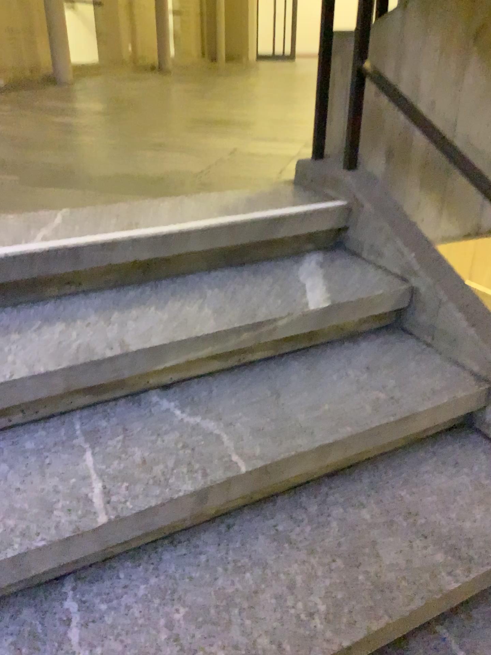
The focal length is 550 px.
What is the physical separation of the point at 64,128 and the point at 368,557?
2923 millimetres

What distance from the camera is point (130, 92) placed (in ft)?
15.5

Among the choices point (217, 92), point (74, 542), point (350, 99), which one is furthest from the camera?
point (217, 92)

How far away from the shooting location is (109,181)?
203 centimetres

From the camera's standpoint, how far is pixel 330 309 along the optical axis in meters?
1.50

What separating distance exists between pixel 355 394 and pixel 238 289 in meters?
0.44

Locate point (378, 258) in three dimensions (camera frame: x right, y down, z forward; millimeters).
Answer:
(418, -193, 1707)

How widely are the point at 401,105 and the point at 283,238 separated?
1.91ft

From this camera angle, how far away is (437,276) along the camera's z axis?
152cm

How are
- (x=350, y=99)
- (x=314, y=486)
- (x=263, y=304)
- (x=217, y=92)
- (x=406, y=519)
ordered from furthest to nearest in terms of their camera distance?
(x=217, y=92), (x=350, y=99), (x=263, y=304), (x=314, y=486), (x=406, y=519)

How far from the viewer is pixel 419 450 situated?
1.40m

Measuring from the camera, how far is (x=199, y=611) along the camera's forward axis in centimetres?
101

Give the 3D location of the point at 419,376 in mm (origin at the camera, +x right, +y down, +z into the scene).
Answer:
(459, 146, 1438)

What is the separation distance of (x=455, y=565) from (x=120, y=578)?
2.21 ft

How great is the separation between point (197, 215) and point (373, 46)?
2.83 feet

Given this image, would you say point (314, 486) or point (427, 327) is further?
point (427, 327)

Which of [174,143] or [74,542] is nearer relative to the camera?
[74,542]

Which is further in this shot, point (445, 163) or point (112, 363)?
point (445, 163)

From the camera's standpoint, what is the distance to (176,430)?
1.24 m

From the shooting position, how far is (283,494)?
127 centimetres

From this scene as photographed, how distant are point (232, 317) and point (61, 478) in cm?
56

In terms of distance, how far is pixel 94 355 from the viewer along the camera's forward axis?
1.23 m

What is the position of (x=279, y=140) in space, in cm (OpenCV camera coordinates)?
(18, -93, 283)
